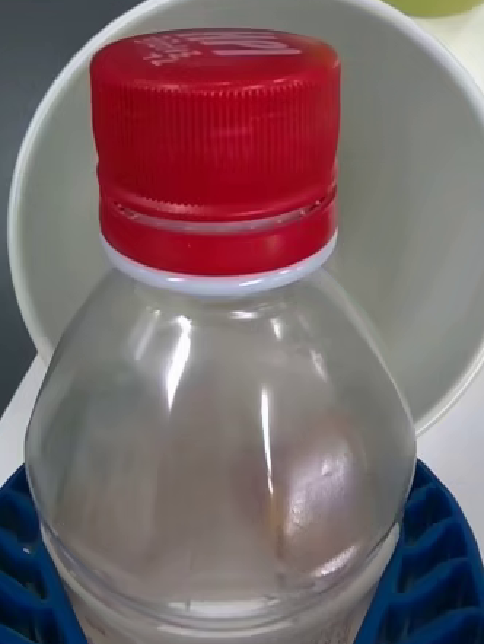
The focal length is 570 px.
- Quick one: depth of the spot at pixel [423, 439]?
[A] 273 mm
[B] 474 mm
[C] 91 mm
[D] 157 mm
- B
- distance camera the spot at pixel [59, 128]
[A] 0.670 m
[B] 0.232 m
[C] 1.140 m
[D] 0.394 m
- B
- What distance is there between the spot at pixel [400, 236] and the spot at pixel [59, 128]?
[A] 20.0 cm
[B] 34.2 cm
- A
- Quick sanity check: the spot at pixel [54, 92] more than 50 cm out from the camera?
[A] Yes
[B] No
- B
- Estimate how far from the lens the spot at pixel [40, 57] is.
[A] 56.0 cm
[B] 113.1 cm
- B
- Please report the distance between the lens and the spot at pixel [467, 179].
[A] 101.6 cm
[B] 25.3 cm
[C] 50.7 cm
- B
